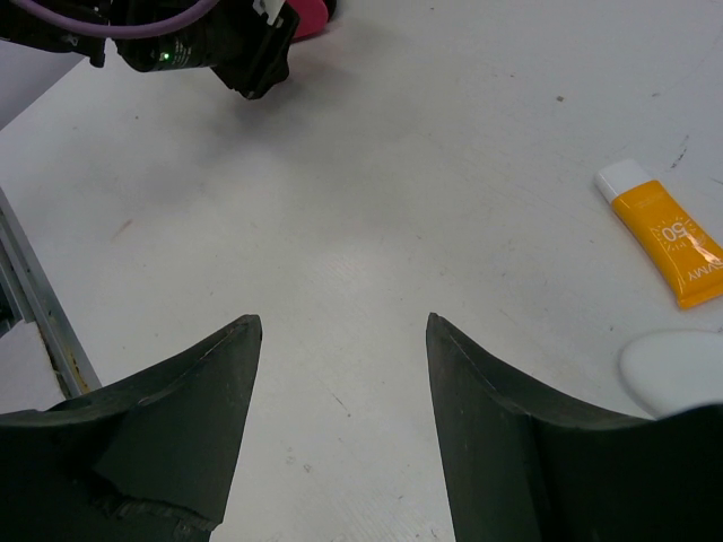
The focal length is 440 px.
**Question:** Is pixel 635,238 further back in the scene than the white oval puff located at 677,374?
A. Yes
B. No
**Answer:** A

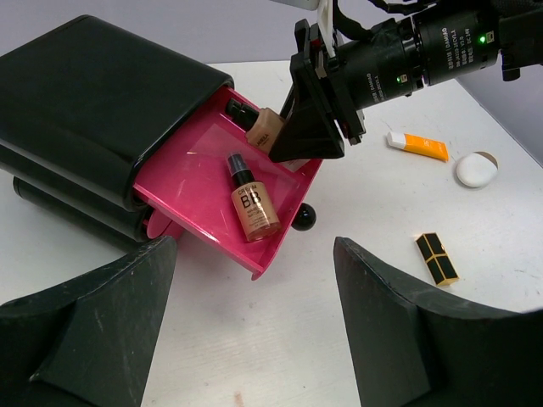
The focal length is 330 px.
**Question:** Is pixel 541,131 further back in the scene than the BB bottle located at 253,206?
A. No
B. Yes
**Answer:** B

